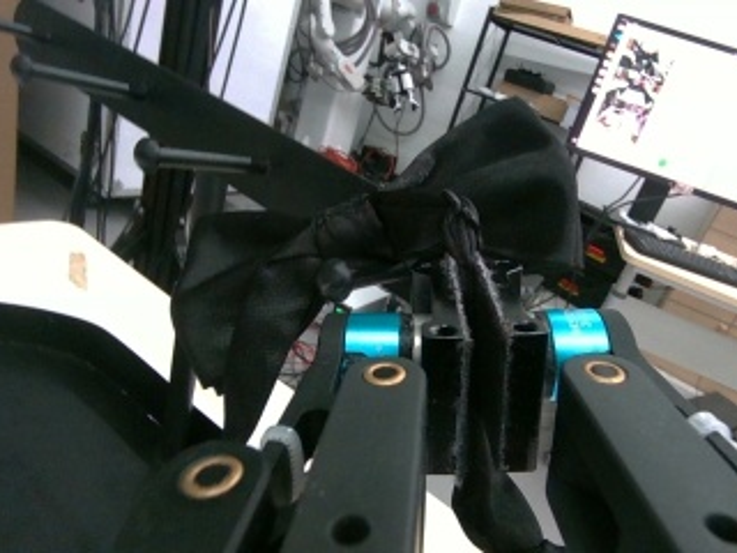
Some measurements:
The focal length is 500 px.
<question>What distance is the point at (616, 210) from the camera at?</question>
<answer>That's 145.1cm.</answer>
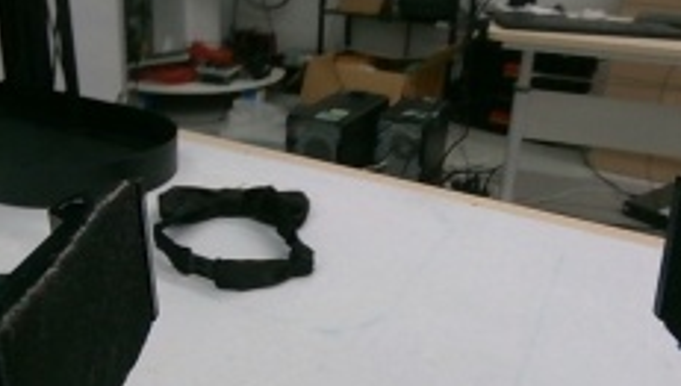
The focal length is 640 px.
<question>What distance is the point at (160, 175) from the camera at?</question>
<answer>That's 46.5cm.</answer>
